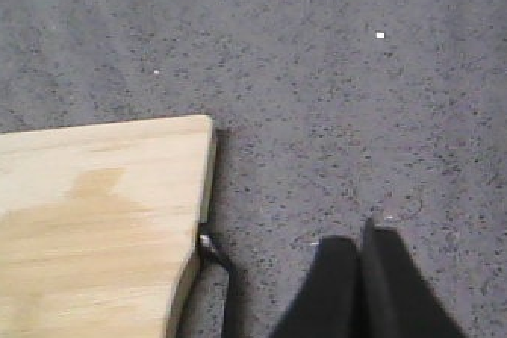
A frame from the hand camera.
[INFO] the cutting board at 52,237 forward separation from the jaw tips along the approach axis: 22.4 cm
[INFO] L/R of the cutting board at 52,237 w.r.t. gripper: left
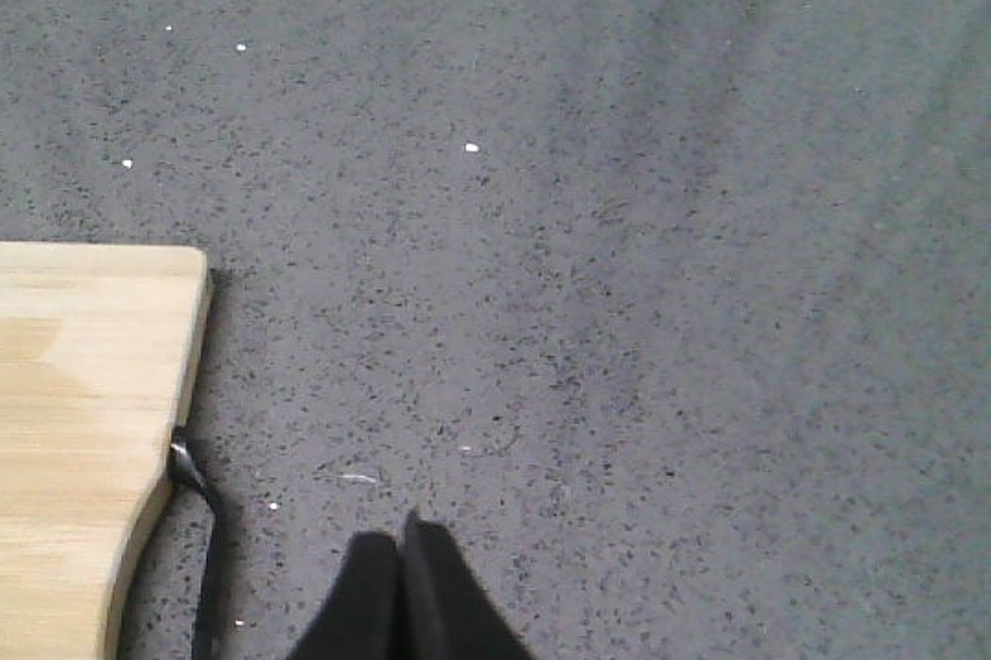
[INFO] the cutting board at 2,386 forward separation from the jaw tips along the approach axis: 17.6 cm
[INFO] L/R of the cutting board at 2,386 w.r.t. gripper: left
